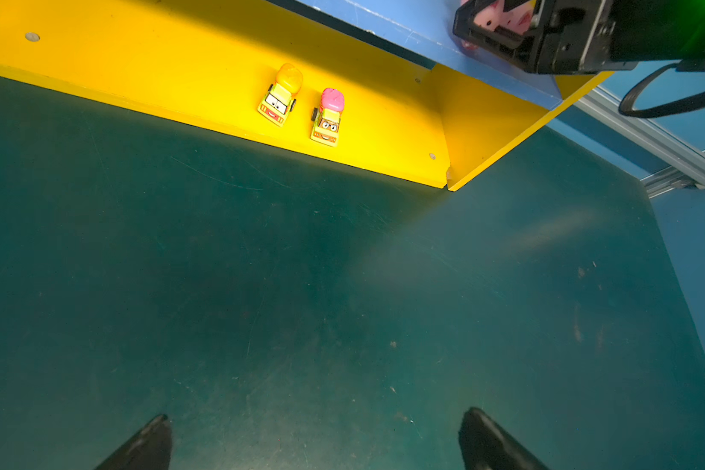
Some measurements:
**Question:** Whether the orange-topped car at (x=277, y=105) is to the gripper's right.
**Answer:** No

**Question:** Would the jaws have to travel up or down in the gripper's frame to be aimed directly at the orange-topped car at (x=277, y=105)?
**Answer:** Up.

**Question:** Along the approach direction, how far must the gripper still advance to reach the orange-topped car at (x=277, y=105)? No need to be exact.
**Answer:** Roughly 10 in.

